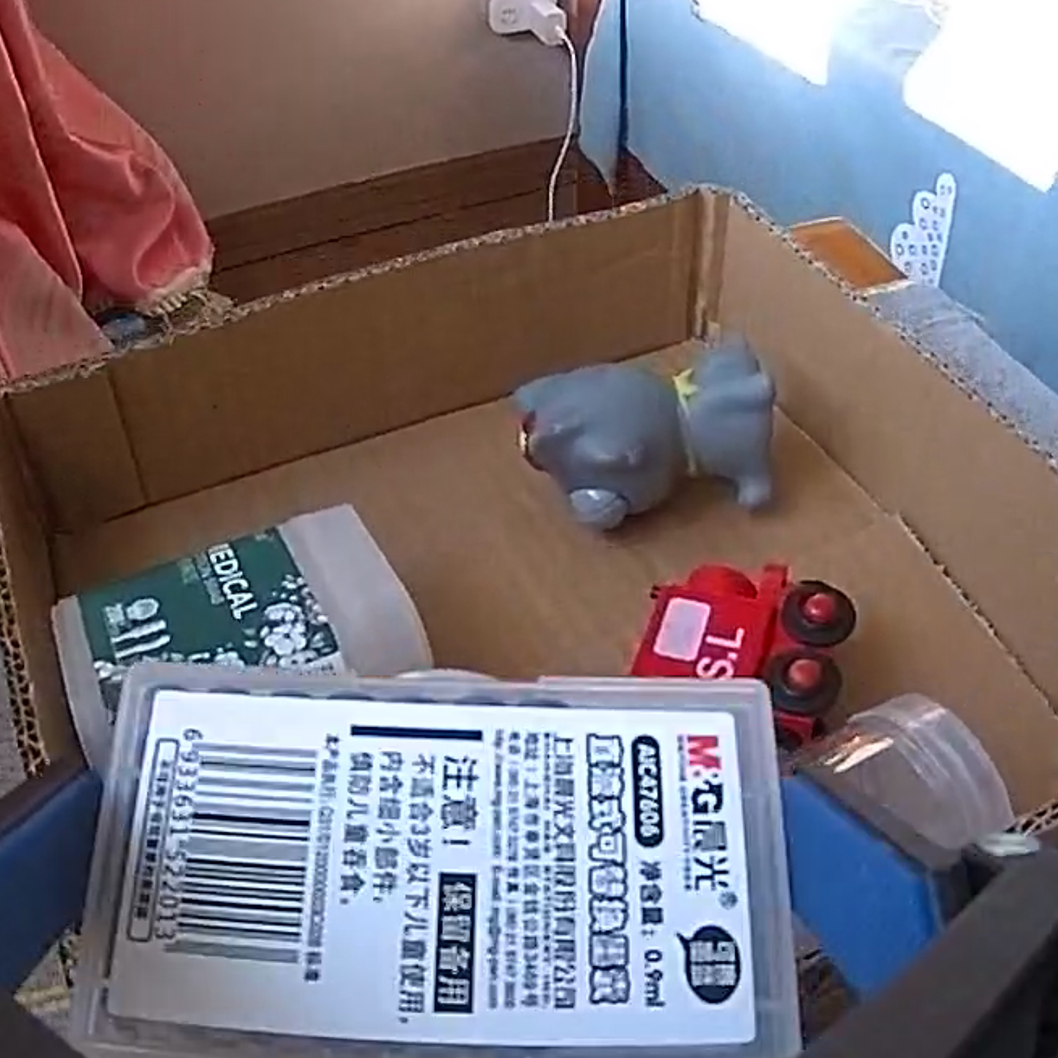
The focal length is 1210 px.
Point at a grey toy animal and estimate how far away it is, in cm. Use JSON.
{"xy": [614, 433], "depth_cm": 33.2}
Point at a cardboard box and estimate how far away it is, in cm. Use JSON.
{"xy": [362, 390], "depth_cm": 39.0}
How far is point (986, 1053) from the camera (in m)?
0.068
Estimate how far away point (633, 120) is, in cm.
133.1
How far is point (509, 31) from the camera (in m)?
1.463
